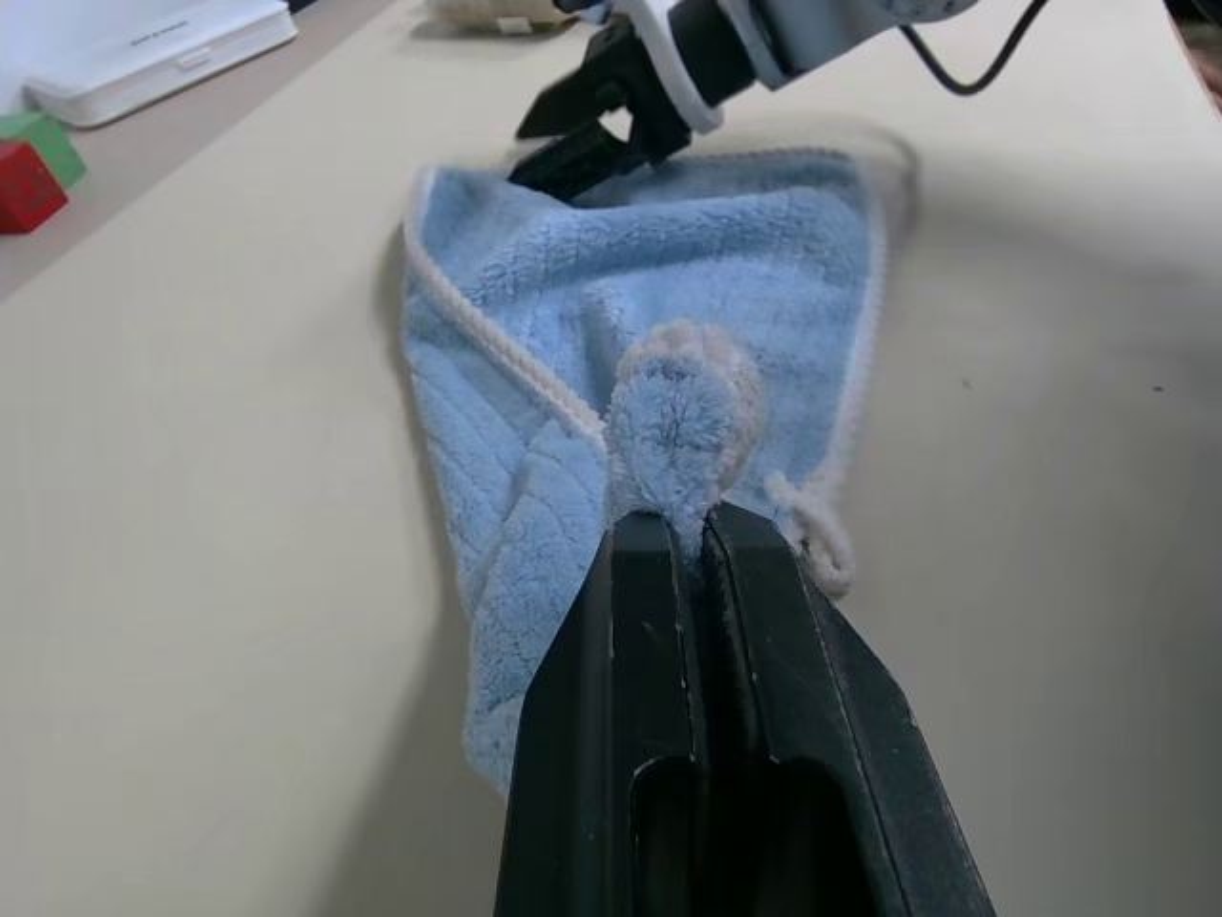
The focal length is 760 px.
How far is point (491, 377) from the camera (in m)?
0.270
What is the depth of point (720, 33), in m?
0.307
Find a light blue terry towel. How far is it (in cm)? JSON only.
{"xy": [655, 342], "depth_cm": 9.8}
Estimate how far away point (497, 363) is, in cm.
26.9
